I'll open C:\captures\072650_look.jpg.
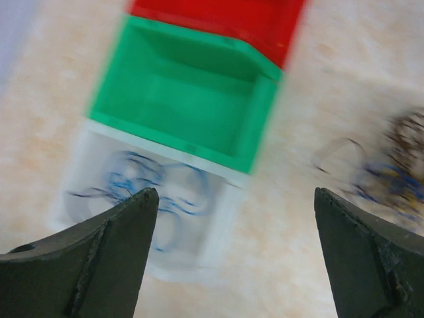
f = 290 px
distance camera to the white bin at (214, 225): 297 millimeters
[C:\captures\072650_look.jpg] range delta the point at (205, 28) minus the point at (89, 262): 205 millimeters
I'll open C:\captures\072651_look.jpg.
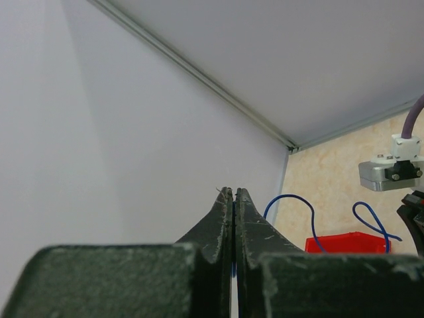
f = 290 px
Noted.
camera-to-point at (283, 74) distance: 839 millimeters
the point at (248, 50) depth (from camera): 813 millimeters
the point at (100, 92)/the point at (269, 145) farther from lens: the point at (269, 145)
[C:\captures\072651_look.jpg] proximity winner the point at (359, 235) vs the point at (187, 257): the point at (187, 257)
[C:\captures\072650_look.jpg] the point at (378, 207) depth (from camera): 299 millimeters
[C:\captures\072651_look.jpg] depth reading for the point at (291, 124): 1011 millimeters
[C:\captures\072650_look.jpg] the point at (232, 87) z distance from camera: 354 millimeters
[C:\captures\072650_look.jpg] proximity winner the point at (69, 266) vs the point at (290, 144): the point at (69, 266)
